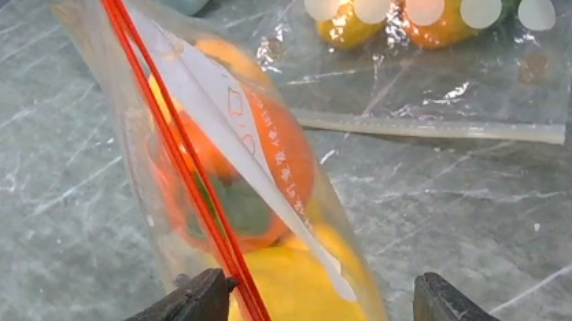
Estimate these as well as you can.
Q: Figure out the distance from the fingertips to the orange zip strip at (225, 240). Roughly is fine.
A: 0.03 m
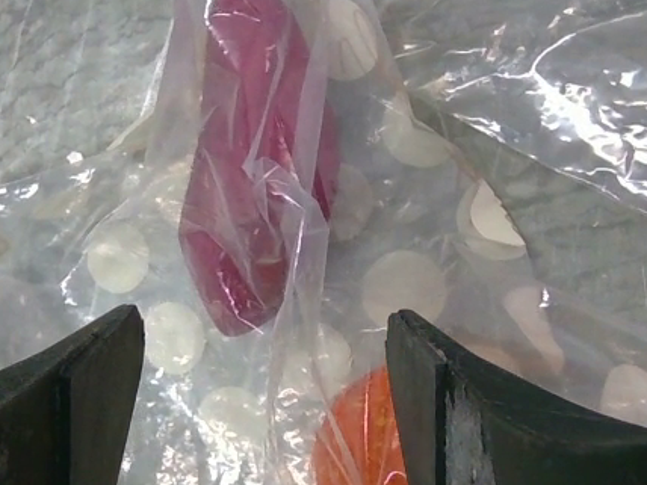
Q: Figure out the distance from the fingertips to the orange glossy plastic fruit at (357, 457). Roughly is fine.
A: 0.07 m
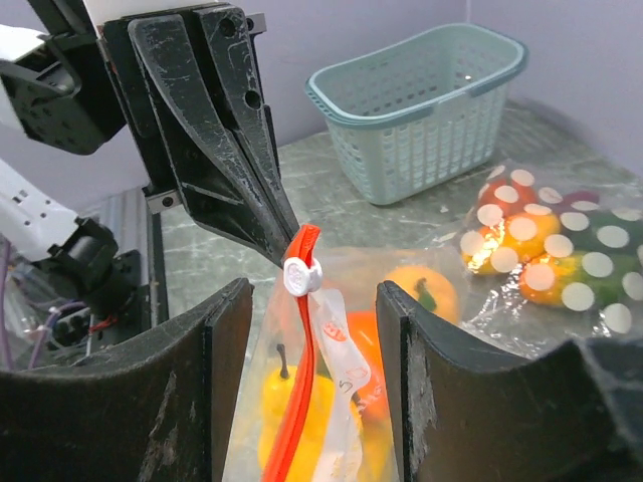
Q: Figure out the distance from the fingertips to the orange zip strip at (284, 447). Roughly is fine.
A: 0.10 m
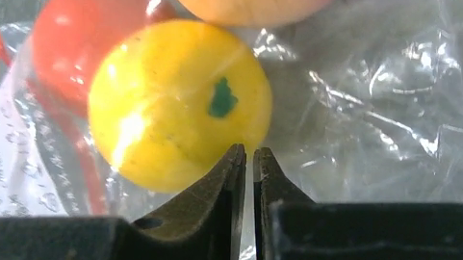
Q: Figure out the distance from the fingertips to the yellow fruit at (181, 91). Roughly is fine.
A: 0.04 m
